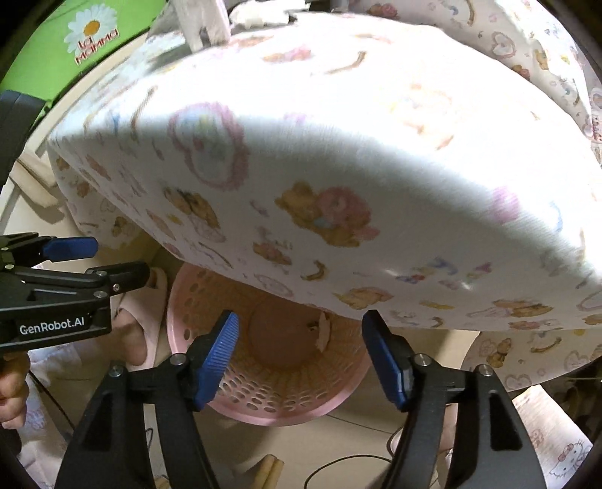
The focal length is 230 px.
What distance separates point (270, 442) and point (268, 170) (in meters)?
0.503

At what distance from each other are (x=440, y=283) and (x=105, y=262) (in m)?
0.537

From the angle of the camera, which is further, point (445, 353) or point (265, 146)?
point (445, 353)

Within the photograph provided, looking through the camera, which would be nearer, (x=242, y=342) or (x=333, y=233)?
(x=333, y=233)

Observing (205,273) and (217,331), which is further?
(205,273)

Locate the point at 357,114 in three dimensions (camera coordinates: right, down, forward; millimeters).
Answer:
(14, -34, 48)

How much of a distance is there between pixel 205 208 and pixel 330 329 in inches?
14.51

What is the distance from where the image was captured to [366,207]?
0.192 feet

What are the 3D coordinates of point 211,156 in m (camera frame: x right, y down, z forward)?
(-0.028, -0.030, 0.063)

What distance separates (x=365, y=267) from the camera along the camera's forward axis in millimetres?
91

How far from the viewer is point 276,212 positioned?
0.264 ft

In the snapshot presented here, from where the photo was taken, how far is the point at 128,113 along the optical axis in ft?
0.216

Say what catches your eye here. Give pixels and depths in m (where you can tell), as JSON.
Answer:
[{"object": "bed", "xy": [376, 151], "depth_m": 0.046}, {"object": "green panel", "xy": [57, 45]}]

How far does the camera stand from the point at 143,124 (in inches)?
2.45

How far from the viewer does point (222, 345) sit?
0.310ft

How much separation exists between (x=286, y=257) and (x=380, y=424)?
45.0cm

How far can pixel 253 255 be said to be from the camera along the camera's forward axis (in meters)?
0.135

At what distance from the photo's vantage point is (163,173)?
0.278 ft
